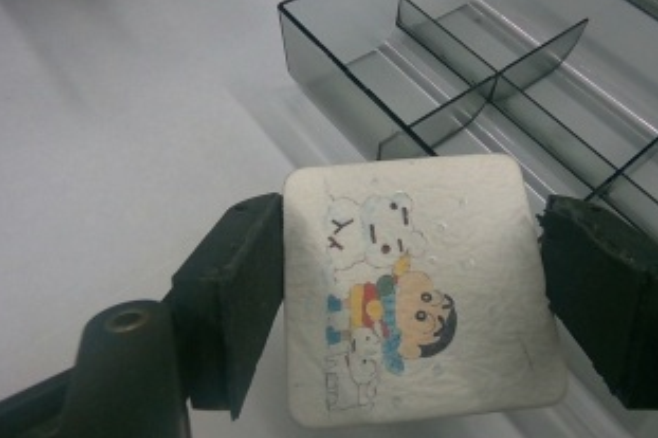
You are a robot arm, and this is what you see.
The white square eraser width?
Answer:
4.9 cm
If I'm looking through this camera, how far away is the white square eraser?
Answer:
8.5 cm
